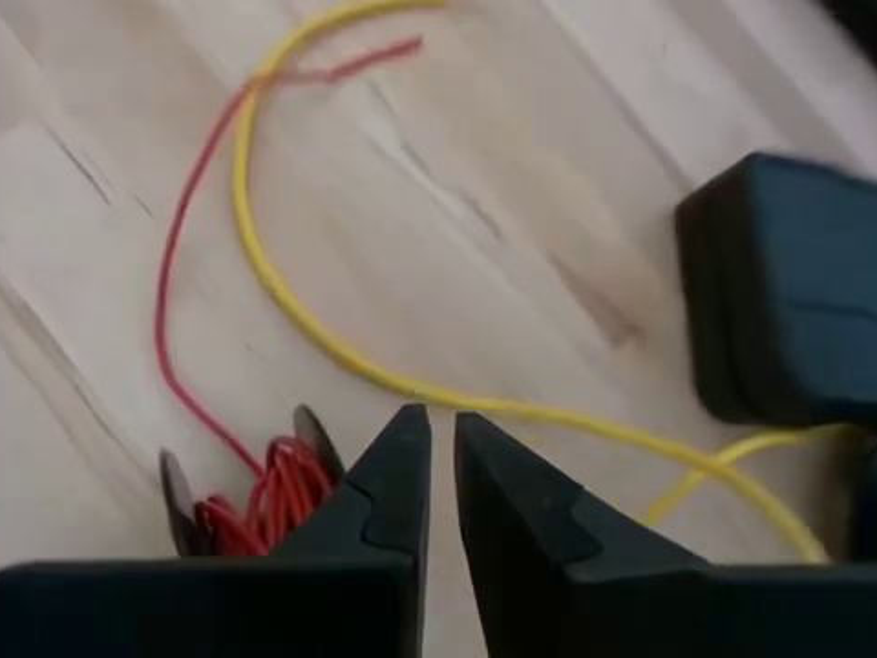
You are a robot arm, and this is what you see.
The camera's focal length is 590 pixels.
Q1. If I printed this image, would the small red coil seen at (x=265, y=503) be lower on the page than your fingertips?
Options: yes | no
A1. yes

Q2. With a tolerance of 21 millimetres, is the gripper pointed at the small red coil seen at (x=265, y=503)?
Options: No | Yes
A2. No

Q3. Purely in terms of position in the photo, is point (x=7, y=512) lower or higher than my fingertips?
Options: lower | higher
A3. lower

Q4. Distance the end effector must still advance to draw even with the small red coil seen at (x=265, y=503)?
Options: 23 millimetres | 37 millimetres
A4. 23 millimetres

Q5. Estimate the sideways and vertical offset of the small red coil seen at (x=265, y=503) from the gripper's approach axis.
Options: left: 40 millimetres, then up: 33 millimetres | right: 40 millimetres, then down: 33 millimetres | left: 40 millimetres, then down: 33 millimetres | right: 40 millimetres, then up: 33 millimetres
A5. left: 40 millimetres, then down: 33 millimetres

